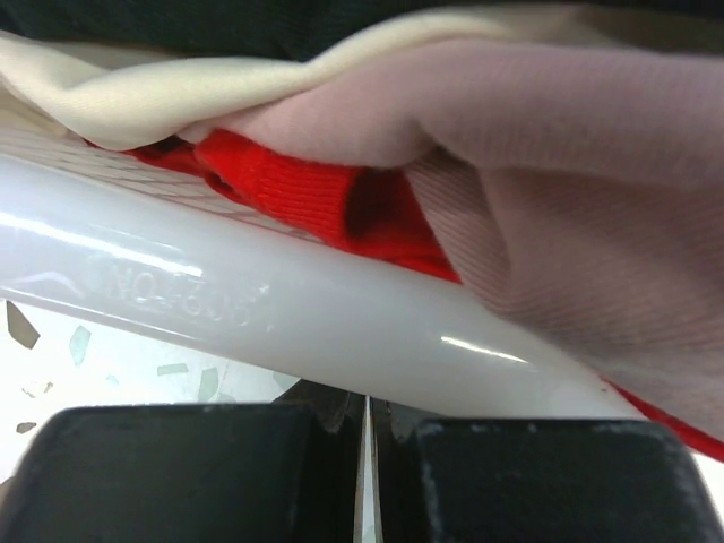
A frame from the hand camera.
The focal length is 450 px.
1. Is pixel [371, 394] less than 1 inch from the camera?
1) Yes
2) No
2
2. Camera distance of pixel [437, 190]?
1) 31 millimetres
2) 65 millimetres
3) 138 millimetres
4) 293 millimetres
2
